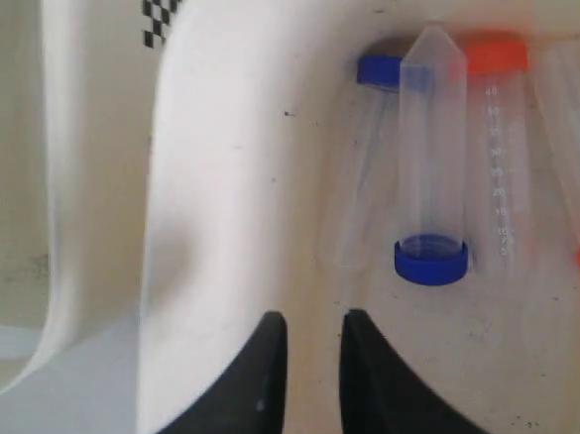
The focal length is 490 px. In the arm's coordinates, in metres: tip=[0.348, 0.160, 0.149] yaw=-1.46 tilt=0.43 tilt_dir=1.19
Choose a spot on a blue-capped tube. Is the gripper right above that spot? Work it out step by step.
Blue-capped tube: pixel (431, 189)
Going straight down, the gripper lands at: (406, 250)
Error right in the image ≈ 0.007 m
Error up in the image ≈ 0.027 m
Image right, in the arm's axes = (cos(yaw), sin(yaw)) = (cos(-1.46), sin(-1.46)) = (0.111, -0.994)
Image up, in the arm's axes = (-sin(yaw), cos(yaw)) = (0.994, 0.111)
Move = error right × image right + error up × image up = 0.007 × (0.111, -0.994) + 0.027 × (0.994, 0.111) = (0.028, -0.004) m
Target = tip + move = (0.348, 0.160) + (0.028, -0.004) = (0.376, 0.156) m
Length of the move = √(0.028² + (-0.004)²) = 0.028 m
Lined up (within 0.02 m)? 0.028 ≥ 0.02, so no
